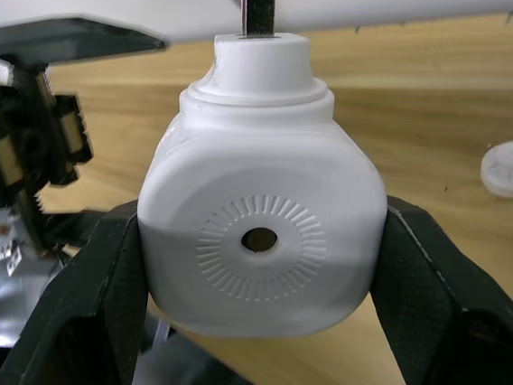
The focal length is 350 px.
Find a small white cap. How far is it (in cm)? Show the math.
Pixel: (500, 169)
Edges: (496, 145), (496, 195)
Size in the image = 195 − 145 = 50 px
Physical size ≈ 3.1 cm
Distance = focal length × physical size ÷ size in the image = 350 × 3.1 ÷ 50 = 21.7 cm
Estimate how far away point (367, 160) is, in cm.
7.7
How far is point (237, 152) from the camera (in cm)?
7.3
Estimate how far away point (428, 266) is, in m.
0.064
